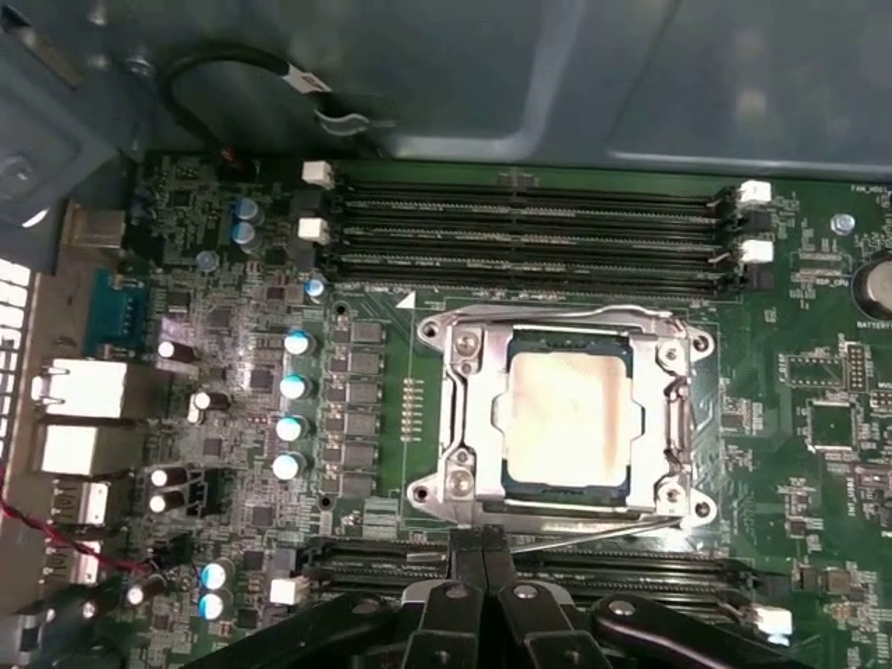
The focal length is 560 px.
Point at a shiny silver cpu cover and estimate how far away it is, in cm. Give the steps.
Location: (468, 420)
Endpoints: (441, 424), (694, 424)
Size in the image = 694 − 441 = 253 px
Actual size ≈ 8.5 cm
Depth = focal length × actual size / size in the image = 560 × 8.5 / 253 = 18.8 cm
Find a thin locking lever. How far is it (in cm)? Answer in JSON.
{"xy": [615, 533], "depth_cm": 18.1}
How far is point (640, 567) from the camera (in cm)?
17.9
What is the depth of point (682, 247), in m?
0.195
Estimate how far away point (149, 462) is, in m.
0.188
